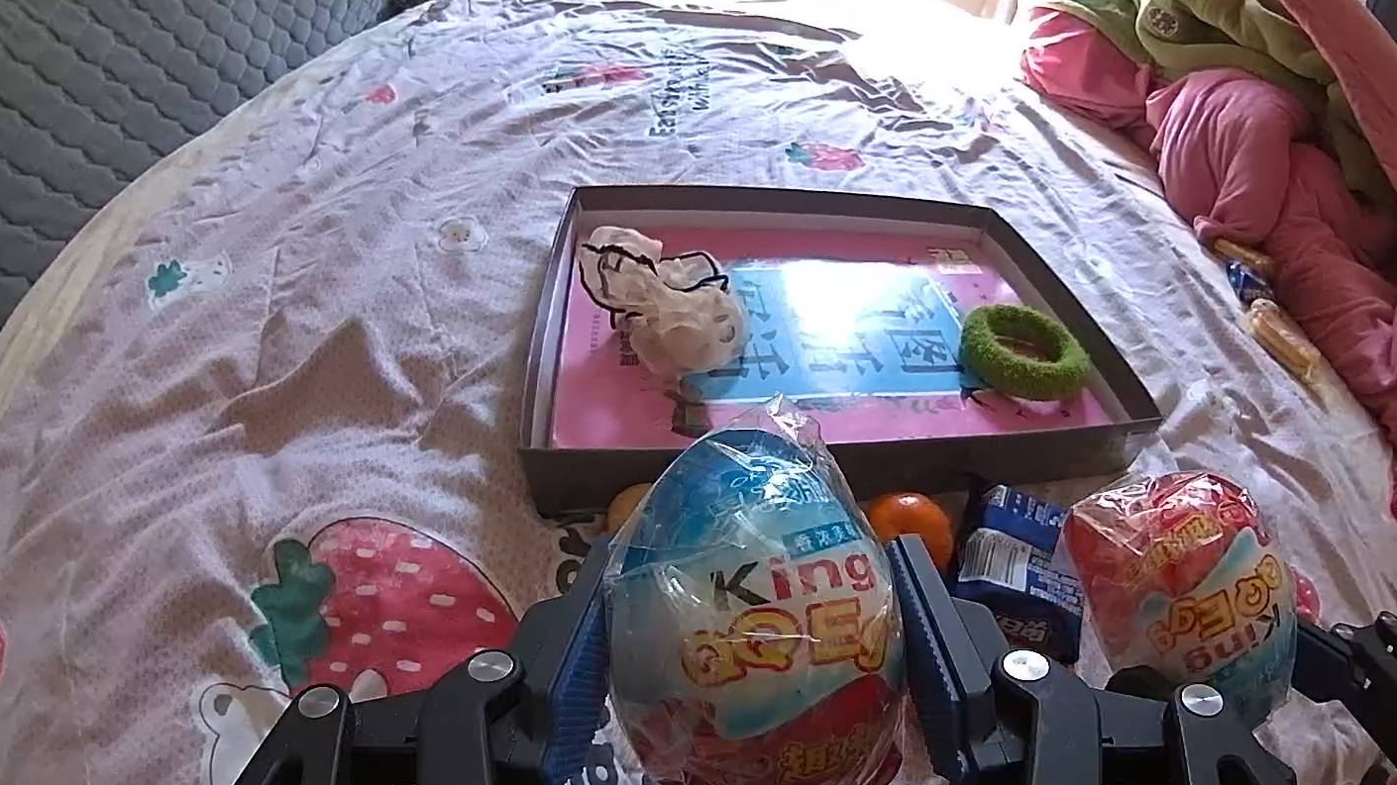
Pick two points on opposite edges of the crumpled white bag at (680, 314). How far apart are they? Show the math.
Actual size ≈ 7.9 cm
Edge pixels: (611, 226), (721, 367)
Size in the image = √((721 - 611)² + (367 - 226)²) = 179 px
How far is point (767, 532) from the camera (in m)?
0.091
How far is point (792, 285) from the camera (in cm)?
36.0
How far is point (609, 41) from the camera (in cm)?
66.9
